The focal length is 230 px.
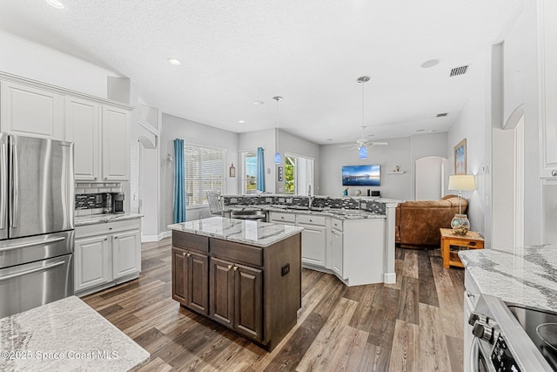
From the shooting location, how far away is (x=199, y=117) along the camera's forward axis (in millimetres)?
5680

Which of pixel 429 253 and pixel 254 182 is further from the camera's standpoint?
pixel 254 182

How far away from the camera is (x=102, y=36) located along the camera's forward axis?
2.53 metres

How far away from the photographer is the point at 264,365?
1.75 meters

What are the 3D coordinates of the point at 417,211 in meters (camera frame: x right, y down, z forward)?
(2.75, 0.50, 4.60)

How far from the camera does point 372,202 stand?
10.9ft

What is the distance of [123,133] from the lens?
11.3 feet

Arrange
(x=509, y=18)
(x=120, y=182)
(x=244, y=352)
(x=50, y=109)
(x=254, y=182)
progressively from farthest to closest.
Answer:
(x=254, y=182), (x=120, y=182), (x=50, y=109), (x=509, y=18), (x=244, y=352)

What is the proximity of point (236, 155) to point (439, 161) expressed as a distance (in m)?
6.85

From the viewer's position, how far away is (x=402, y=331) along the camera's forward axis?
2.14m

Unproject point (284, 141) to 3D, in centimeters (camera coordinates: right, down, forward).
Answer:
(17, -136, 714)

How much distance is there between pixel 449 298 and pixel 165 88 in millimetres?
5070

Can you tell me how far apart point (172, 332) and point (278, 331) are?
98 cm

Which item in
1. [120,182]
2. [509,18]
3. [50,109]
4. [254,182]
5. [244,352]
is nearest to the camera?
[244,352]

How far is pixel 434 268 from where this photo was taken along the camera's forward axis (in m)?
3.67

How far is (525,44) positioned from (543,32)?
3.05ft

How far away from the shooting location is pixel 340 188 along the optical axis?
9.45 meters

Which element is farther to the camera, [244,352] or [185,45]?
[185,45]

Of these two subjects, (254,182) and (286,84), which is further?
(254,182)

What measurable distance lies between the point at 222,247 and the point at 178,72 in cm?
273

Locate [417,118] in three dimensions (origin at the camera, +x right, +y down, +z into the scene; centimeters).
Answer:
(345, -169, 577)

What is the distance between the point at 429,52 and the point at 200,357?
401 cm

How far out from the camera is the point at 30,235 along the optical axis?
2.22m
